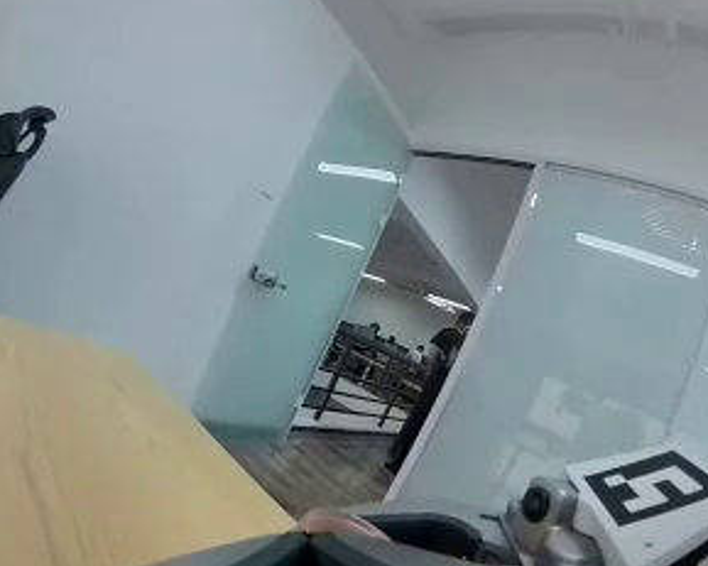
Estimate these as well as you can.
The distance between the lens and the spot at [464, 273] is 13.2 feet.
The camera is separated from the spot at [305, 42] by 6.1 feet.
The distance from the camera to the spot at [331, 434] is 10.7 feet.
